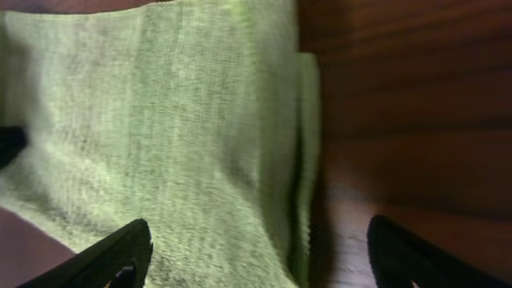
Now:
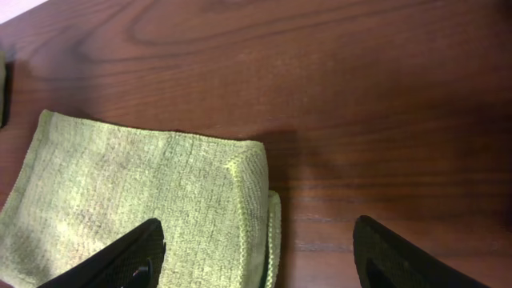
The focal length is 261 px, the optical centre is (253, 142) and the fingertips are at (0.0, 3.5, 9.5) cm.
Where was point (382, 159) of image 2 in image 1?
out of view
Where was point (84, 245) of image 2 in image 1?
[74, 164]
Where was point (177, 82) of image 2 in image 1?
out of view
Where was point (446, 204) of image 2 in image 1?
out of view
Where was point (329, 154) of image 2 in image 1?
out of view
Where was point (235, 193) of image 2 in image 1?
[246, 67]
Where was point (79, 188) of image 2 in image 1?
[56, 101]
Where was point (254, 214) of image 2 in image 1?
[275, 72]
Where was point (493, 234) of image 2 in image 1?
out of view
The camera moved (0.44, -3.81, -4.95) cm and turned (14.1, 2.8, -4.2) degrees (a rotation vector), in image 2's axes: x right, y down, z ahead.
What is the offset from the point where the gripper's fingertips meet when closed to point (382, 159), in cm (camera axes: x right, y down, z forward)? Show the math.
In image 1: out of view, so can't triangulate
Depth ≈ 14.5 cm
Right of the camera = (x - centre x) * depth / focal length = (382 - 253) * 14.5 / 261 = 7.2 cm
Down from the camera = (y - centre y) * depth / focal length = (159 - 142) * 14.5 / 261 = 0.9 cm
Offset = (right, down, depth) - fingertips = (7.2, 0.9, 14.5) - (0.0, 3.5, 9.5) = (7.2, -2.6, 5.0) cm
If I closed now, would that point be between the fingertips? no
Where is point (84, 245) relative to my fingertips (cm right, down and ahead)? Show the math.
In image 1: (74, 164)
Lens distortion: small
Without the rotation = (74, 164) rotated by (-14.1, -2.8, 4.2) degrees = (42, 218)
Shift in x = 42 - 84 = -42 px
Pixels from centre = 42 - 253 = -211 px
Depth = (focal length * move right - pixels from centre * move ahead) / shift = (261 * 0.44 - (-211) * (-4.95)) / (-42) = (114.84 - 1044.45) / (-42) = -929.61 / (-42) = 22.1 cm
Right of the camera ≈ -14.6 cm
Down from the camera ≈ 8.8 cm
Offset = (right, down, depth) - fingertips = (-14.6, 8.8, 22.1) - (0.0, 3.5, 9.5) = (-14.6, 5.3, 12.6) cm
If I closed now, would that point be between the fingertips? no
